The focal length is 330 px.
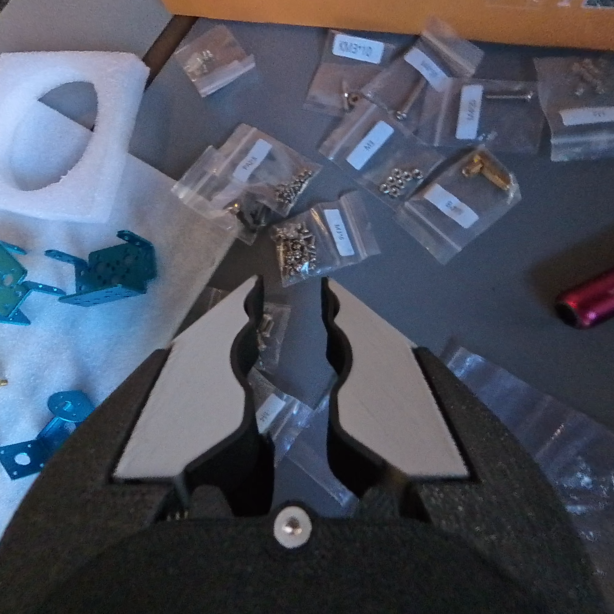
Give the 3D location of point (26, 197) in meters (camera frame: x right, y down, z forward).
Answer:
(-0.185, -0.072, 0.215)

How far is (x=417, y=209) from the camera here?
18.7 centimetres

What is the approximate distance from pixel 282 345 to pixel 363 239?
0.077 m

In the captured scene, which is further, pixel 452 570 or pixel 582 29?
pixel 582 29

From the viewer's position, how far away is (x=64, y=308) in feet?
0.709

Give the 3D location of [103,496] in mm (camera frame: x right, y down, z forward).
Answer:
(-36, 34, 57)

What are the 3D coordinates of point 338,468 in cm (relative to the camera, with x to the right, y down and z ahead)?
(0.7, 3.8, 7.7)

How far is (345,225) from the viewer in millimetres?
194

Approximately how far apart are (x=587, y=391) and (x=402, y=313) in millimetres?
92

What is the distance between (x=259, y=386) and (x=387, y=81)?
0.636ft

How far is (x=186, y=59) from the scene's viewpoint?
0.232 meters

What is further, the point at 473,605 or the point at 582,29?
the point at 582,29

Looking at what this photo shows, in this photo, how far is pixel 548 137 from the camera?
182 mm

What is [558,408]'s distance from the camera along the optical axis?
0.162 m

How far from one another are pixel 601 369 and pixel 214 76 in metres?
0.279

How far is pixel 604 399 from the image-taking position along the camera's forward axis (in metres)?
0.159

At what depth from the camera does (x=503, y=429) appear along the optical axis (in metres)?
0.073

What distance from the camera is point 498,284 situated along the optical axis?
6.90 inches

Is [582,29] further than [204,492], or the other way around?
[582,29]

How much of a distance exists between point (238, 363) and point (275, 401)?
95mm

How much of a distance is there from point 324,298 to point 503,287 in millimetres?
103
